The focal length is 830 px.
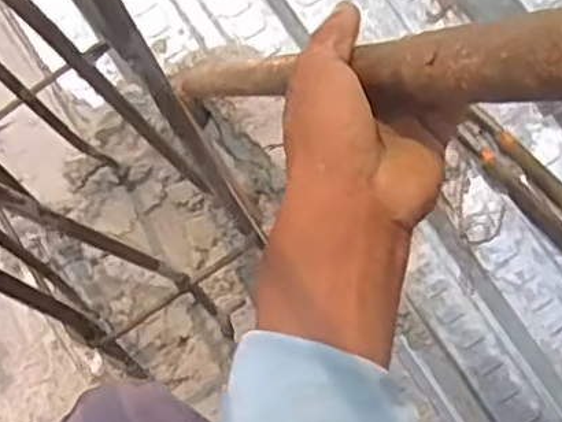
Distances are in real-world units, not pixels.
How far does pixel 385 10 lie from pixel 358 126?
498mm

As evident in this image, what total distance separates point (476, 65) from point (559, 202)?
20.36 inches

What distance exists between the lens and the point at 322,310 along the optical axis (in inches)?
13.85

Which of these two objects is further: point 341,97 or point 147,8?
point 147,8

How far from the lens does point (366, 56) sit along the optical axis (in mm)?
401

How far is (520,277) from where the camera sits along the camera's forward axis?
2.580 feet

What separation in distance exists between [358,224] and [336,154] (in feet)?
0.108

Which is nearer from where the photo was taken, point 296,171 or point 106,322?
point 296,171

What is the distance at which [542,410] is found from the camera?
2.368ft

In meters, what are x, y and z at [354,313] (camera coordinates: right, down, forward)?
(0.031, 0.043, 0.352)

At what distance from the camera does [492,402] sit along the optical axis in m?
0.725

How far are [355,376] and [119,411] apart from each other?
0.743 feet

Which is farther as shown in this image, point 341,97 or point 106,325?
point 106,325

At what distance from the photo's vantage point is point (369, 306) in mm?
356

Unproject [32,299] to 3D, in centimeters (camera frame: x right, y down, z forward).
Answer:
(-16.3, 5.7, 54.4)

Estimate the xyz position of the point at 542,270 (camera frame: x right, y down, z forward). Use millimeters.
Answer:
(246, 56, 786)

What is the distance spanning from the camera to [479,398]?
725mm

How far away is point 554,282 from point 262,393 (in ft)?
1.695

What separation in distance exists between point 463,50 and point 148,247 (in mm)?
513

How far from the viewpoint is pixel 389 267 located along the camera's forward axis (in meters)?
0.367

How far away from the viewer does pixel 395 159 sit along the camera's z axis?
1.247 feet
